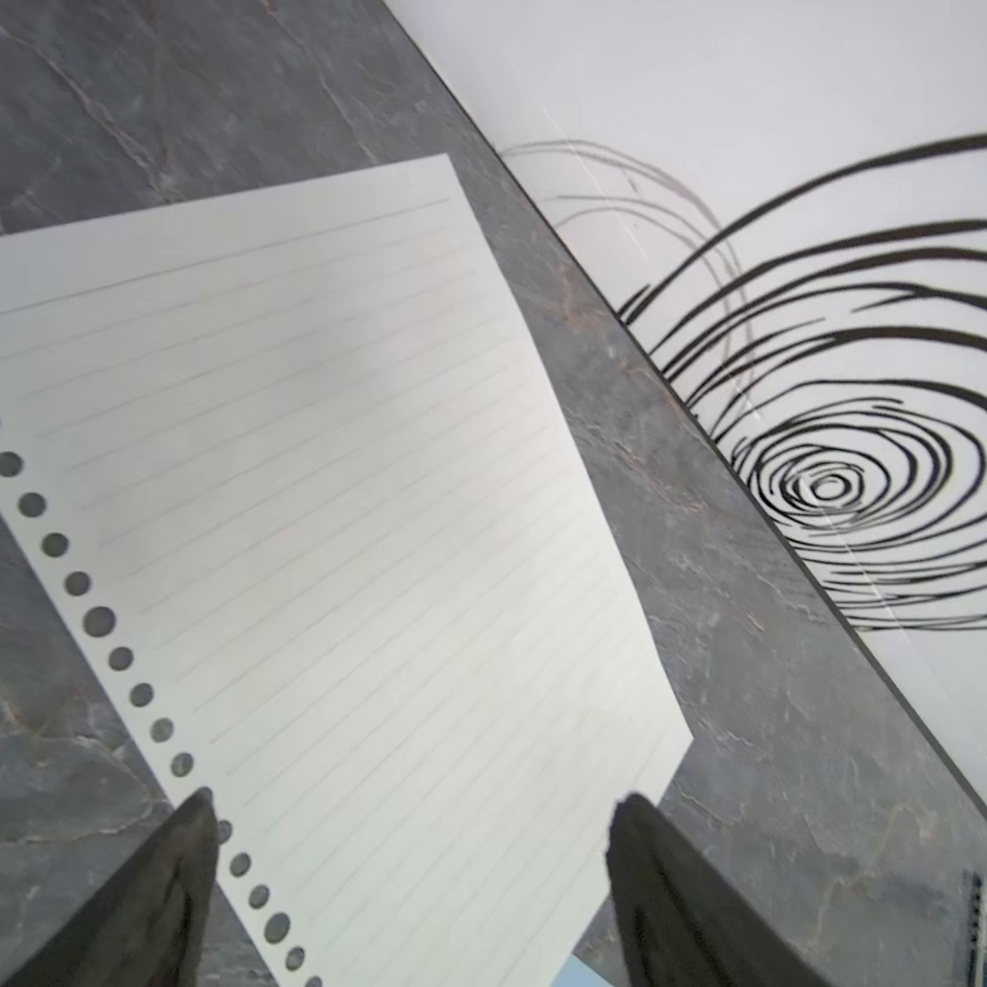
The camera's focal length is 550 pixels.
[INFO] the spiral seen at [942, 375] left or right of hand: Right
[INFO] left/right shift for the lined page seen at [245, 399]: Left by 0.048 m
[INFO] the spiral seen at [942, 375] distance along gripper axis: 0.188 m
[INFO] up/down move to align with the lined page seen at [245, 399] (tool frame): Up by 0.042 m
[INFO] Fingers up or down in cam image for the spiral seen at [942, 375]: Up
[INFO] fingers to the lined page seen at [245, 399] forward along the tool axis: 0.086 m
